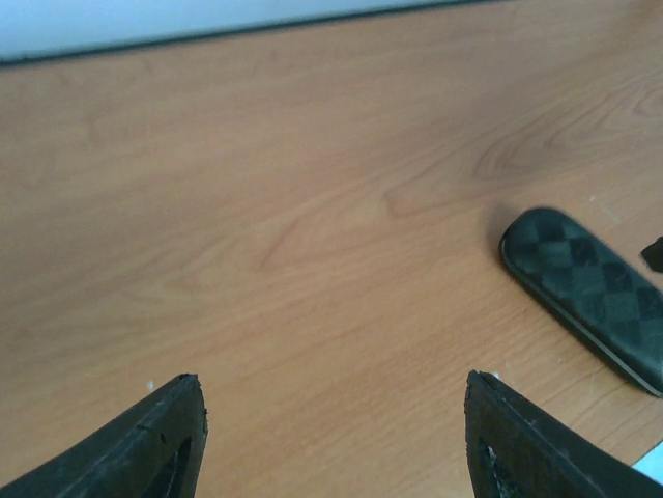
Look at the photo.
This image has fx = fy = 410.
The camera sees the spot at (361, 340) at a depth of 259 mm.
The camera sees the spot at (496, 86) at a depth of 401 mm.
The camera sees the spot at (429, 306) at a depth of 280 mm.
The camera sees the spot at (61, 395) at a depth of 211 mm.
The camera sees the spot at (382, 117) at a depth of 348 mm.
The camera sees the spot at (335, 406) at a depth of 239 mm.
